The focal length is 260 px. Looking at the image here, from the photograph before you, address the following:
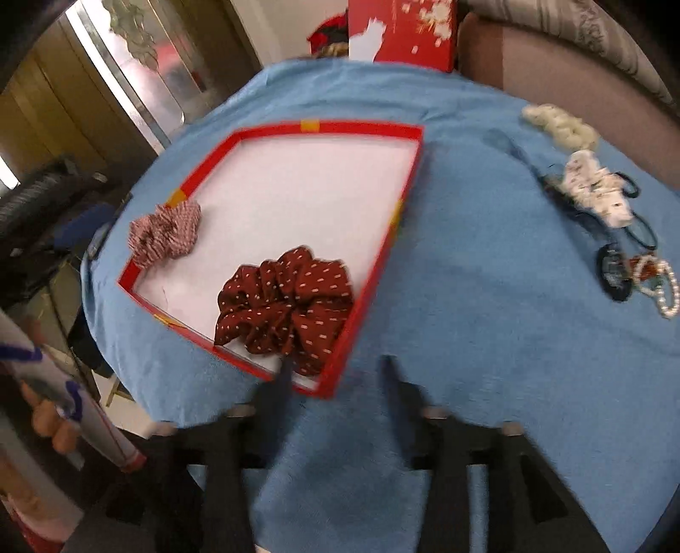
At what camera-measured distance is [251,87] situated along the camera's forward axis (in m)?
0.482

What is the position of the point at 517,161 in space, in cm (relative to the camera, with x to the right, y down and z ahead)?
(19.4, -14.1, 20.3)

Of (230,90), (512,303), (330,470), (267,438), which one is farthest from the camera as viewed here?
(230,90)

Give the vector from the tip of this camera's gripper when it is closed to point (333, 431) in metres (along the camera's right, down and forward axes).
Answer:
(-0.002, 0.045, 0.008)

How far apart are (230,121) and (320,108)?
0.209 meters

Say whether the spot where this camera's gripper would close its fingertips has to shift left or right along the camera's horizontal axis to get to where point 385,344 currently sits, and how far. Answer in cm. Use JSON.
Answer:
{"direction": "right", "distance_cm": 2.9}

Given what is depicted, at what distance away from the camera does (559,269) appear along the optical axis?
0.484ft

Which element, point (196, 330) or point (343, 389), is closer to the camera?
point (343, 389)

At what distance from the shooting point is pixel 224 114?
0.443 m

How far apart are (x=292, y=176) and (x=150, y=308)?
0.193 metres

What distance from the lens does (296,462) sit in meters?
0.133

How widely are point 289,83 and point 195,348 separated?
57.8cm

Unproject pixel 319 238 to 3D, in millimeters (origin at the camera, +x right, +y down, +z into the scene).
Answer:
(-13, -42, 199)

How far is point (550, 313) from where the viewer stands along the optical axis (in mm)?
136

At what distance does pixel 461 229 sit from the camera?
183 mm

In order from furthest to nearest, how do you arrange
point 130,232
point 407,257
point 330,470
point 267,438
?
point 130,232
point 407,257
point 330,470
point 267,438

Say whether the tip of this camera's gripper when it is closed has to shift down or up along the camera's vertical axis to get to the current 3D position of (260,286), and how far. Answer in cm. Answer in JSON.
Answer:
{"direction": "up", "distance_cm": 4.0}

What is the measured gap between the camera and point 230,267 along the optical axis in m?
0.207

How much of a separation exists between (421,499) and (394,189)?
0.231m

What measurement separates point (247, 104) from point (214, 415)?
1.921 feet

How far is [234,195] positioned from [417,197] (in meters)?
0.190

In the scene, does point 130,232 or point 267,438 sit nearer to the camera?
point 267,438

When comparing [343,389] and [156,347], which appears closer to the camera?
[343,389]

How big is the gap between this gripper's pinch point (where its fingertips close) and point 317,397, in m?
0.034

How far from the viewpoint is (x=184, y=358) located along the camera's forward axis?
18.4 cm

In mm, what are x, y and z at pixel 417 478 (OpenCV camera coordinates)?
(45, 103, 113)

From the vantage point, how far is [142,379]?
0.191m
